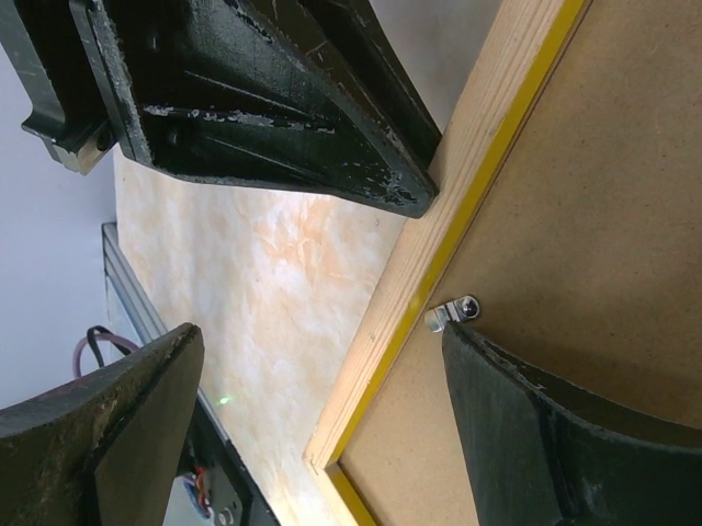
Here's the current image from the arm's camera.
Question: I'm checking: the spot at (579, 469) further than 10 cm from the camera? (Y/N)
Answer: N

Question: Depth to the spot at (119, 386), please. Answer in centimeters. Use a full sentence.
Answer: The depth of the spot at (119, 386) is 9.1 cm.

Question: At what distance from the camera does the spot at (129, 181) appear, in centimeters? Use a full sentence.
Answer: The distance between the lens and the spot at (129, 181) is 46.2 cm.

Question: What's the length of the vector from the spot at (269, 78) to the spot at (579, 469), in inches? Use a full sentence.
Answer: The straight-line distance between the spot at (269, 78) and the spot at (579, 469) is 4.0 in.

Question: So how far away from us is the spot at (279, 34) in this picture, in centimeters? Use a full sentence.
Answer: Measured from the camera, the spot at (279, 34) is 9.8 cm away.

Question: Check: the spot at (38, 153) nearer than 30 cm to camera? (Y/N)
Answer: N

